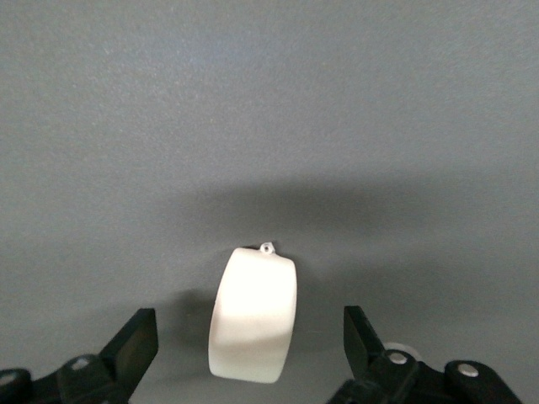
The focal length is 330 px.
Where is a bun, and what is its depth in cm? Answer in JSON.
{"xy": [254, 315], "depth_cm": 14.5}
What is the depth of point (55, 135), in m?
0.161
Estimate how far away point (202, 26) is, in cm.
15.6
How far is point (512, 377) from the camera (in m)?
0.198
